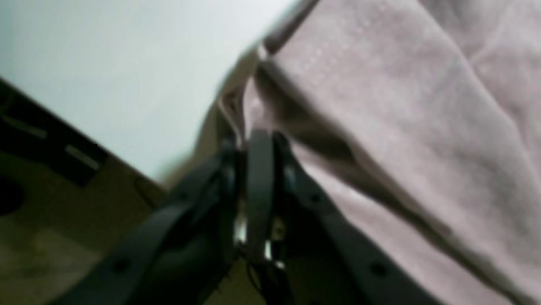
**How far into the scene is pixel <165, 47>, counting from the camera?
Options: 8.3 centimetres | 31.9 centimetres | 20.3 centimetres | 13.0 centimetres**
13.0 centimetres

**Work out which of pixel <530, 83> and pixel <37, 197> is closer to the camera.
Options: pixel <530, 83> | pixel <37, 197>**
pixel <530, 83>

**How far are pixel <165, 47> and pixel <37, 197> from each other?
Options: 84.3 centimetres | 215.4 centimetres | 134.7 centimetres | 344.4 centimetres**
84.3 centimetres

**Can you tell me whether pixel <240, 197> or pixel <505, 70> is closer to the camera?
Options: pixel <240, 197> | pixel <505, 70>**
pixel <240, 197>

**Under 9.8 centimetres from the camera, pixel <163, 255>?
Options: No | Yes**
Yes

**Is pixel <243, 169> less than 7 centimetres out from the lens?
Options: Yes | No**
No

